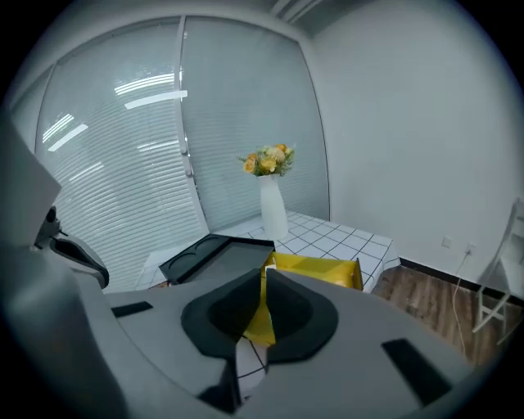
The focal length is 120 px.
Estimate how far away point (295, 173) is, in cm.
88.6
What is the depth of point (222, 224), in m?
0.680
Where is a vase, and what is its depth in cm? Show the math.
Position in the image: (272, 203)
Edges: (261, 209), (283, 205)
Size in pixels = √((283 − 261)² + (209 − 205)²) = 22 px
True size ≈ 8.0 cm
Distance = focal length × true size / size in pixels = 120 × 8.0 / 22 = 43.6 cm
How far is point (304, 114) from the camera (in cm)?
84.7
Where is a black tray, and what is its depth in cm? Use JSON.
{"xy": [182, 265], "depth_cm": 26.5}
